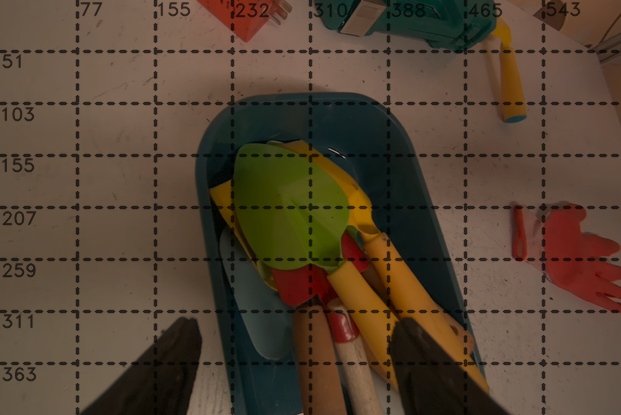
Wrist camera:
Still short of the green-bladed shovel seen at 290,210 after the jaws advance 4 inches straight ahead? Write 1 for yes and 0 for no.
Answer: 0
